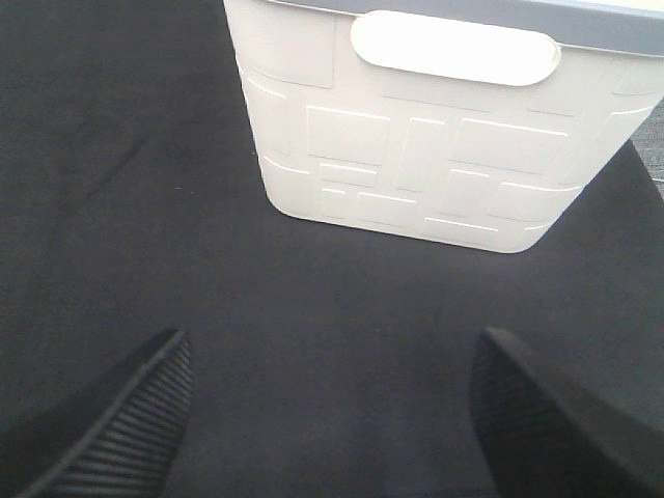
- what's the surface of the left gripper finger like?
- It has a row of parallel ridges running across it.
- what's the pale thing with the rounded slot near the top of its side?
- a white plastic bin or basket
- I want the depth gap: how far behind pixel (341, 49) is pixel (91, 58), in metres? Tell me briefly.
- Pixel (91, 58) is 0.246m farther back.
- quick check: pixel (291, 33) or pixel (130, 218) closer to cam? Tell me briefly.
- Looks like pixel (291, 33).
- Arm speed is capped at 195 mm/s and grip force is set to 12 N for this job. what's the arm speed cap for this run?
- The arm speed is capped at 195 mm/s.
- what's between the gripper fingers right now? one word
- Nothing
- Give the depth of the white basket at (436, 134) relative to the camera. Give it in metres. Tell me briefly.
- Somewhere near 0.285m.
